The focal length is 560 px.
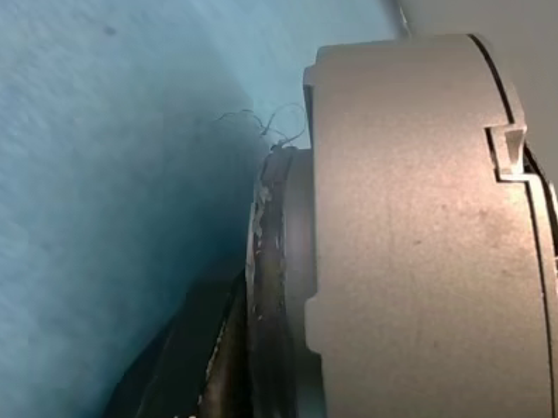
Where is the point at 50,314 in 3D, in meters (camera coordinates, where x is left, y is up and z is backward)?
(0.030, -0.014, -0.078)

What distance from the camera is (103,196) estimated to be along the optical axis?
0.295ft

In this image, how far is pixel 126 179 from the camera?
9.5 cm

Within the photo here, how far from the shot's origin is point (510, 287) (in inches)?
2.55

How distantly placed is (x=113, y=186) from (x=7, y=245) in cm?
1.9

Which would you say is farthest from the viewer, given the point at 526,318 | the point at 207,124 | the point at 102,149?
the point at 207,124

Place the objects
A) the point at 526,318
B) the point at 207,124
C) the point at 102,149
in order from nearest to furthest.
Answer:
the point at 526,318 → the point at 102,149 → the point at 207,124

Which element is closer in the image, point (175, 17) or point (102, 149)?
point (102, 149)

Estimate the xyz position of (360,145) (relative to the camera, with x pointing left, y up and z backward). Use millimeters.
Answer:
(-11, 8, -74)

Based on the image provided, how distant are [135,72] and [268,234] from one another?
45mm

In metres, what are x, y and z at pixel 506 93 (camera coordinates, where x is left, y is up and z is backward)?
(-0.033, 0.017, -0.077)

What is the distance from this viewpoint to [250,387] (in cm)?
8.1

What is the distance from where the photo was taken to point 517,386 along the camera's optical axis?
64 millimetres

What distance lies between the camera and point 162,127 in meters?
0.108

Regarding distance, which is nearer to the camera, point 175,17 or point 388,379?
point 388,379

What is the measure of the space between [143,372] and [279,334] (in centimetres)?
1.9

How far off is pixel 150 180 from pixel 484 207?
58 mm

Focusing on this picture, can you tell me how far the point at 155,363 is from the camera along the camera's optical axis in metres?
0.075

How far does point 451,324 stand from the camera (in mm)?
65

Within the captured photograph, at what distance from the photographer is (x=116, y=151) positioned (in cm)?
9.6

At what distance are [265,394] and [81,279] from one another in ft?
0.102

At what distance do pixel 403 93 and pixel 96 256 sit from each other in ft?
0.167
